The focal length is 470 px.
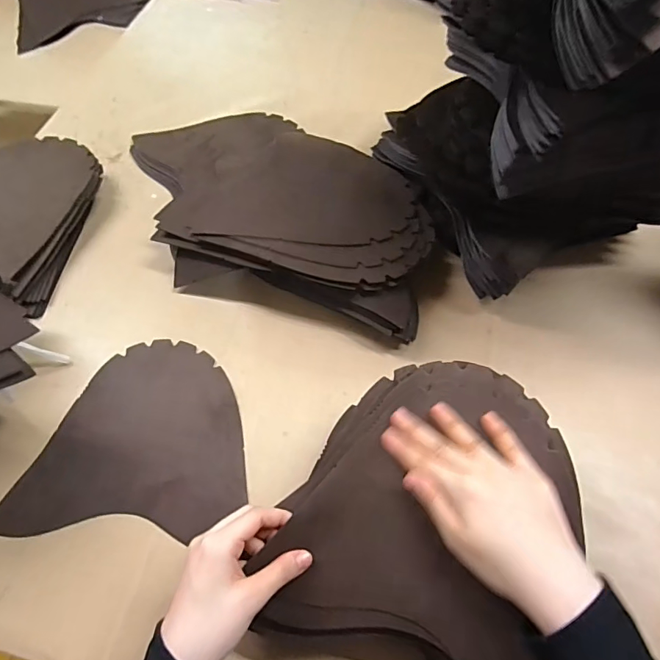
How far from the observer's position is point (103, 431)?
0.501 m

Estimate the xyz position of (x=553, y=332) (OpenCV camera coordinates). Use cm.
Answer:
(25.5, 0.4, 55.0)

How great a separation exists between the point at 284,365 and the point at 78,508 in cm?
25.5

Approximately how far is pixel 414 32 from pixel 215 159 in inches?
17.96

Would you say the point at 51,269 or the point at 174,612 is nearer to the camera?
the point at 174,612

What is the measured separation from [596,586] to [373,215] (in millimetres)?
418

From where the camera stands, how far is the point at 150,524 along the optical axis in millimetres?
442

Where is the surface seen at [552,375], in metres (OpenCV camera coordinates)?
(0.243, 0.050, 0.527)

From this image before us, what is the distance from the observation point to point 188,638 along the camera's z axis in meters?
0.306

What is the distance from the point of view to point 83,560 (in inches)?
16.86

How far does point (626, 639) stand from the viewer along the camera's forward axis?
0.963 feet

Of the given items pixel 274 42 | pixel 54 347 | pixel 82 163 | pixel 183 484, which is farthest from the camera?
pixel 274 42

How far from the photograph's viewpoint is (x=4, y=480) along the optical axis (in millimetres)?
466

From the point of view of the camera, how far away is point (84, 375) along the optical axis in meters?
0.528

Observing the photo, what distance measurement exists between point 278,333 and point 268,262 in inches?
3.45

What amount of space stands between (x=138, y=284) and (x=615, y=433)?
569 millimetres

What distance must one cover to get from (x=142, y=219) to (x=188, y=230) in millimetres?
134

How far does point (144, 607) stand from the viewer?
41.1 cm

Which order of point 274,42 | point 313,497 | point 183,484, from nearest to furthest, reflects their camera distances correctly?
point 313,497 < point 183,484 < point 274,42

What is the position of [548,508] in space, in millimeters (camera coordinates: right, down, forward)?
(158, 130, 345)

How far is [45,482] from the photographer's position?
1.541 feet

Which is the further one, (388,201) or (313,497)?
(388,201)

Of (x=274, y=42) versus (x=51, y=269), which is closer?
(x=51, y=269)
